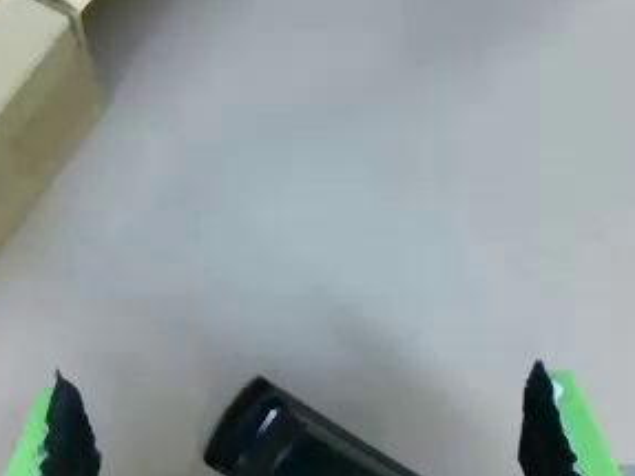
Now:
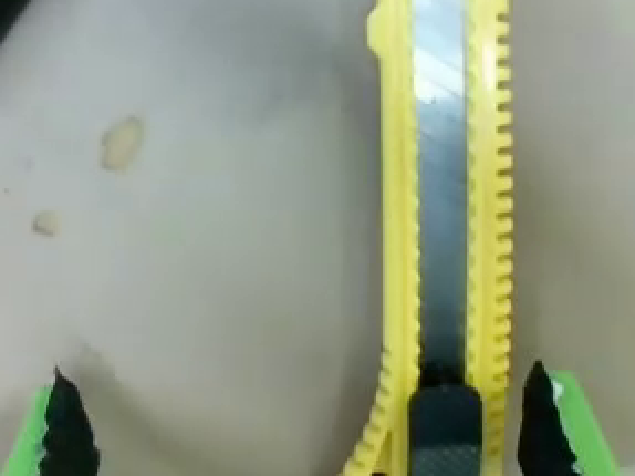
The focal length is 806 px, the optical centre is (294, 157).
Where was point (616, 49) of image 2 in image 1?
out of view
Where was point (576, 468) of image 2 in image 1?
on the gripper
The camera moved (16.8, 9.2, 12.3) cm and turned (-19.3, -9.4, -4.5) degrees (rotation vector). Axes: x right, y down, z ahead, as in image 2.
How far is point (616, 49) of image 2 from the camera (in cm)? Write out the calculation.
In image 1: out of view, so can't triangulate
Depth by eye ≈ 14.6 cm
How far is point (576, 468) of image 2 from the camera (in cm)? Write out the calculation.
In image 1: it moves with the camera, so can't triangulate
Depth by eye ≈ 10.6 cm
